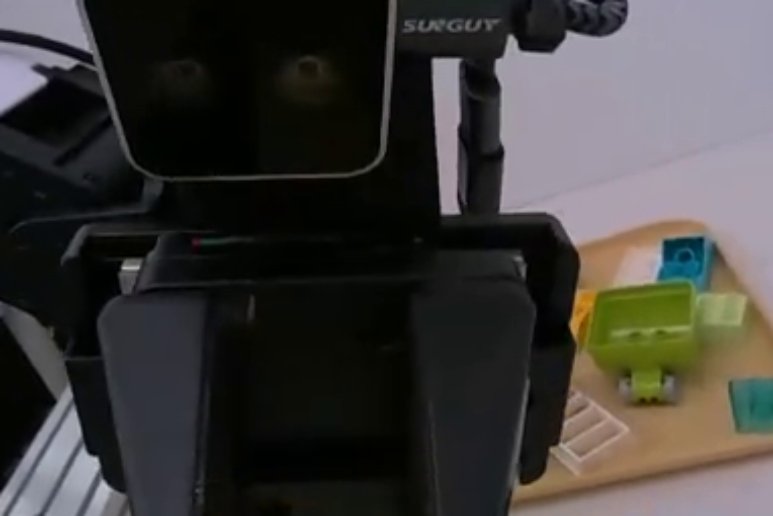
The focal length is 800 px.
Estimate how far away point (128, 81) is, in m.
0.12
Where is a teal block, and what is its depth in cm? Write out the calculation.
Position in the image: (763, 405)
Edges: (763, 380), (765, 434)
Span in the image = √((765 - 763)² + (434 - 380)²) = 54 px
True span ≈ 3.1 cm
Depth = focal length · true span / span in the image = 800 · 3.1 / 54 = 45.9 cm
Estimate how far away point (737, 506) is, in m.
0.42
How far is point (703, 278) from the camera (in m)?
0.56
